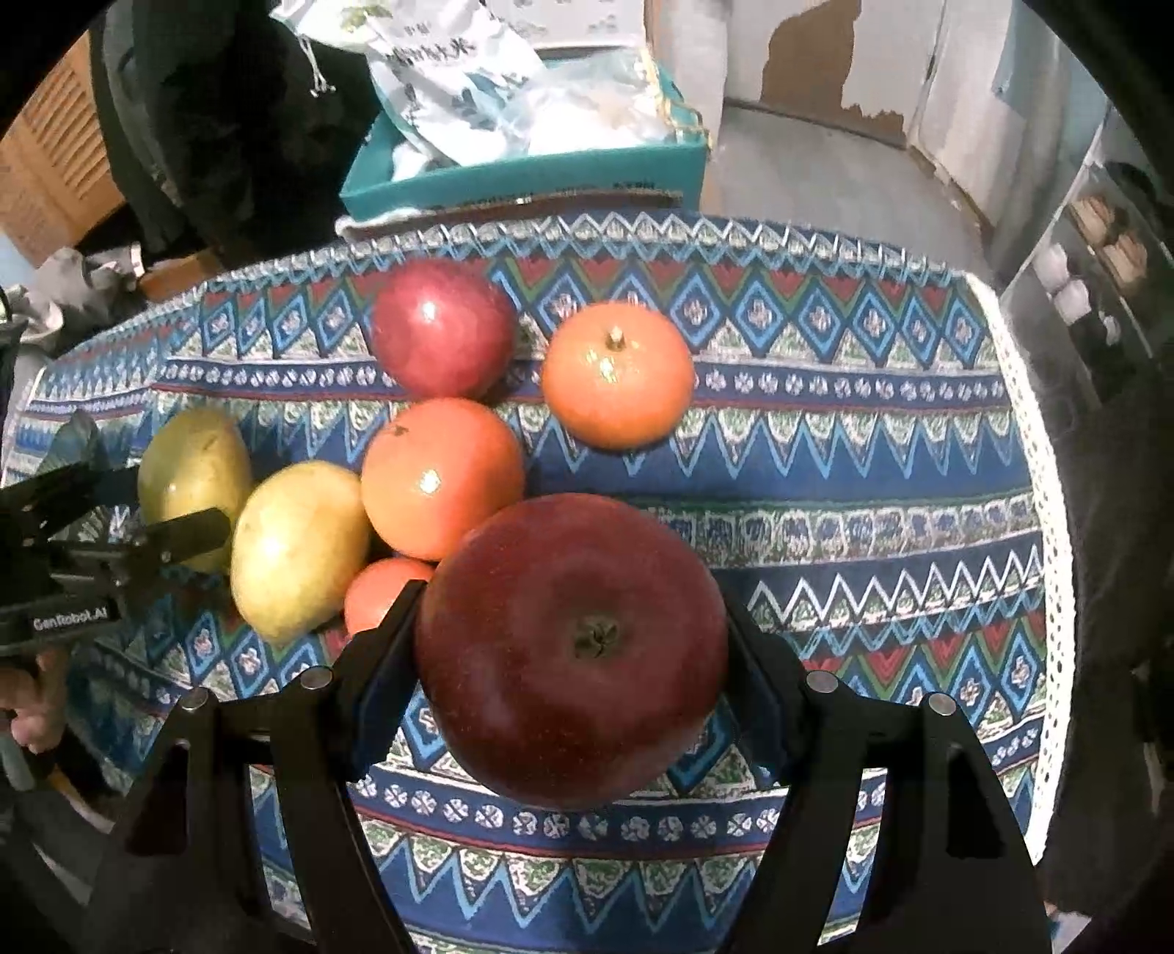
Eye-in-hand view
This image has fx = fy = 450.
When the yellow-green fruit at column 303, row 531 is moved to the cloth at column 858, row 468, does it go right or left in the photo?
Right
To bring the yellow-green fruit at column 303, row 531 to the red apple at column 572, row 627, is the motion to the right or to the left in the image?
Right
Tell me: is the red apple closer to or farther from the camera than the yellow-green fruit at column 303, row 531?
Closer
Compared with the orange at column 617, row 372, is the yellow-green fruit at column 303, row 531 further right or left in the photo?
Left
Is the cloth at column 858, row 468 a place that the red apple reaches by moving closer to the camera or farther from the camera?
Farther
Robot gripper fingers open to 0.03 metres: is the orange at column 617, row 372 narrow enough to fit between them? (yes/no)
No
